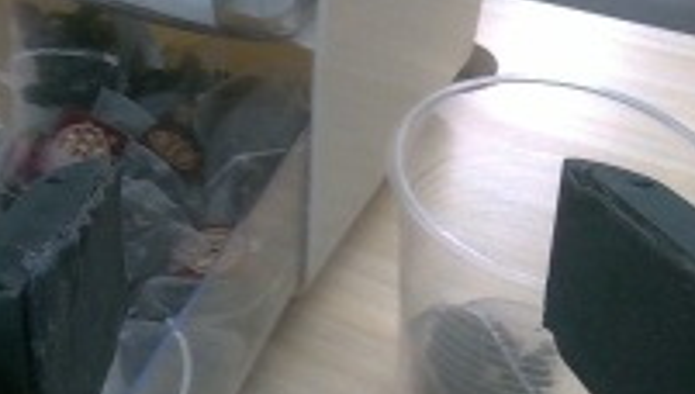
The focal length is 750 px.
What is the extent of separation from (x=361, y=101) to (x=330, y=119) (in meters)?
0.022

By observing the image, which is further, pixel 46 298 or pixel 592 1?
pixel 592 1

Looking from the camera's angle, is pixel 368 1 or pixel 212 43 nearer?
pixel 368 1

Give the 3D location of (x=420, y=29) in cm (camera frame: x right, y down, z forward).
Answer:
(2.3, -5.4, 24.1)

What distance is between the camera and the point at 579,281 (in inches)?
3.83

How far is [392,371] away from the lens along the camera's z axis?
23.1cm

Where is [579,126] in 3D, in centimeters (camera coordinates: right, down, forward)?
(5.5, -1.7, 18.5)

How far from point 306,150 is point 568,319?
100 mm

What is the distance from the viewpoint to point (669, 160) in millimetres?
177

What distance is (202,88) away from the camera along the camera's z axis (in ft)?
0.723

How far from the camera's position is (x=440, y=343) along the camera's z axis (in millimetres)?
171

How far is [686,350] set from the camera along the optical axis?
0.078 metres

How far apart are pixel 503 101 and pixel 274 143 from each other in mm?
63

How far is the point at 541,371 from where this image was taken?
16.4 centimetres

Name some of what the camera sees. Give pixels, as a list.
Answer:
- clear plastic cup (503, 191)

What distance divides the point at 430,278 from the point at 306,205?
5.6 centimetres

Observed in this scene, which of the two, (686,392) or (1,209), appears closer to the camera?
(686,392)

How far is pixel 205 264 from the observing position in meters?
0.190
